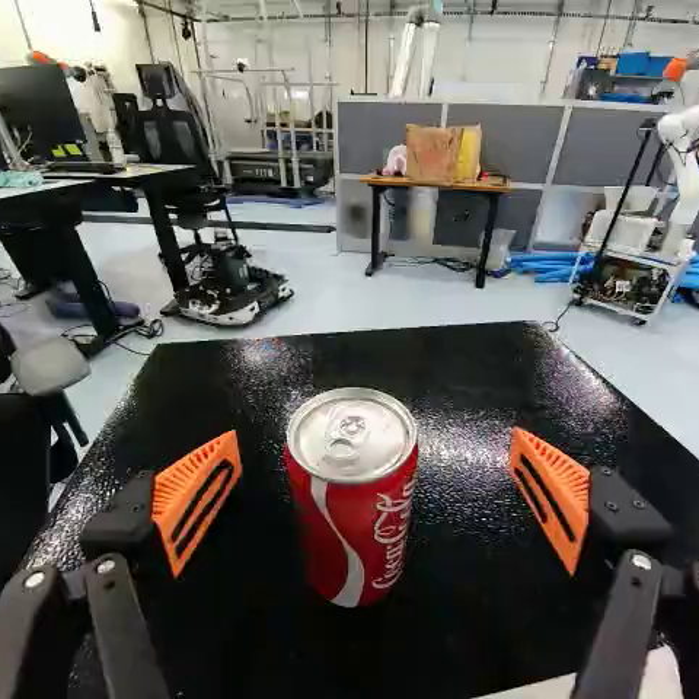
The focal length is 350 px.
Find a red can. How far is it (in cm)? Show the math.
Position in the image: (351, 437)
Edges: (293, 497), (411, 497)
Size in the image = 411 - 293 = 118 px
Physical size ≈ 4.8 cm
Distance = focal length * physical size / size in the image = 350 * 4.8 / 118 = 14.2 cm
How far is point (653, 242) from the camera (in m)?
2.22
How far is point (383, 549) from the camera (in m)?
0.15
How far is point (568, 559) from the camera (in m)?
0.13
